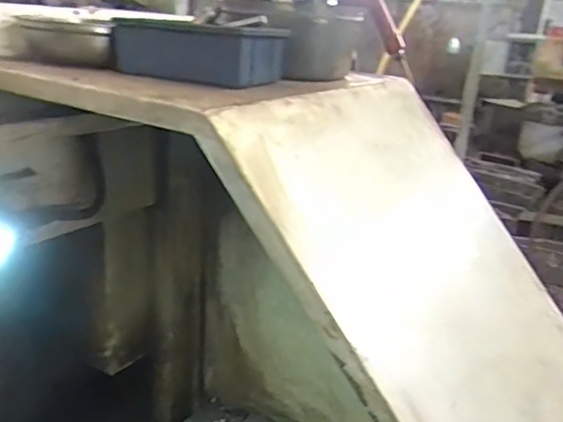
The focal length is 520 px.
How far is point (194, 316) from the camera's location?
102.8 centimetres

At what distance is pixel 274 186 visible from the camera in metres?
0.37

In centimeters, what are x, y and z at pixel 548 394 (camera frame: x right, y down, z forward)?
(26.5, 18.2, 51.5)

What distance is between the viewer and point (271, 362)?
981 mm

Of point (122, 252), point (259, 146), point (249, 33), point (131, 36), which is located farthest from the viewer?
point (122, 252)

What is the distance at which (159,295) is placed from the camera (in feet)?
3.24

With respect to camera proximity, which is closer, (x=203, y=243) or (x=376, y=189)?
(x=376, y=189)

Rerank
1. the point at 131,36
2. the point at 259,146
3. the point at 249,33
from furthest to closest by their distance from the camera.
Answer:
1. the point at 131,36
2. the point at 249,33
3. the point at 259,146

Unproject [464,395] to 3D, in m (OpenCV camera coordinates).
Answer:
(0.146, 0.147, 0.415)

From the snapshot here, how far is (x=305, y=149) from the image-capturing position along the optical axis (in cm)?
45.8

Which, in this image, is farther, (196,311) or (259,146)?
(196,311)

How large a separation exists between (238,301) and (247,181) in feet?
2.15

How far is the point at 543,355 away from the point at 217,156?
42.8cm

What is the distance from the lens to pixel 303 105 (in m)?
0.46

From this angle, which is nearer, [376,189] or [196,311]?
[376,189]

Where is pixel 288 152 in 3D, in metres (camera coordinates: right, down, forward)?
(0.006, -0.047, 0.422)

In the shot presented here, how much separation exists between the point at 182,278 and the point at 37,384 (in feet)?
1.20

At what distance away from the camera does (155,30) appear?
49.1 cm

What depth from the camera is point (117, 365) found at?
96.5 cm

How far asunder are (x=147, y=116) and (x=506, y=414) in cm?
38.3

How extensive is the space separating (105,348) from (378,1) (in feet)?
2.38

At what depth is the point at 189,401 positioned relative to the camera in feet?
3.49

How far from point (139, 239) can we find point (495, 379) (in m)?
0.65
